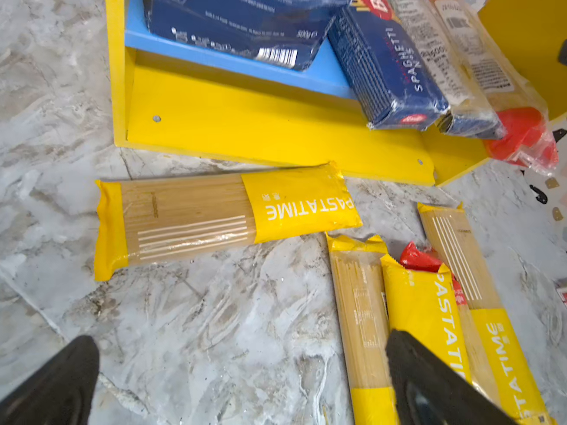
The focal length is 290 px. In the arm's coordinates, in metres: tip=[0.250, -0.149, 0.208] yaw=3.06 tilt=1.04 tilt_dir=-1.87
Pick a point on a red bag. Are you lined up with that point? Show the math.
Red bag: pixel (518, 138)
Spot straight below the gripper: (162, 367)
Gap right in the image ≈ 0.311 m
Gap up in the image ≈ 0.186 m
Image right, in the arm's axes = (cos(yaw), sin(yaw)) = (cos(3.06), sin(3.06)) = (-0.997, 0.082)
Image up, in the arm's axes = (-sin(yaw), cos(yaw)) = (-0.082, -0.997)
Move = gap right * image right + gap up * image up = 0.311 * (-0.997, 0.082) + 0.186 * (-0.082, -0.997) = (-0.325, -0.160) m
Goal = tip + move = (0.250, -0.149) + (-0.325, -0.160) = (-0.075, -0.309) m
Distance to move = sqrt((-0.325)^2 + (-0.160)^2) = 0.362 m
Lined up (within 0.02 m)? 0.362 >= 0.02, so no
